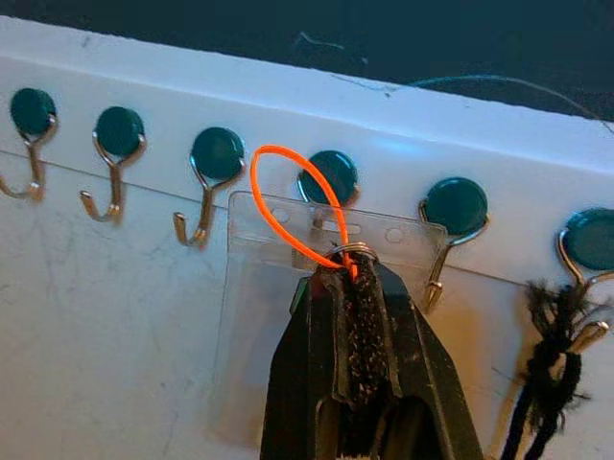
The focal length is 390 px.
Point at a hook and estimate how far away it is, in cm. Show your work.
Location: (216, 155)
Opposite edges: (193, 245), (226, 130)
Size in the image = √((226 - 193)² + (245 - 130)²) = 120 px
Actual size ≈ 5.5 cm
Distance = focal length · actual size / size in the image = 390 · 5.5 / 120 = 17.9 cm
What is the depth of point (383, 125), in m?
0.152
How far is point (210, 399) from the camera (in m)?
0.193
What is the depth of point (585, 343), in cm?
13.1
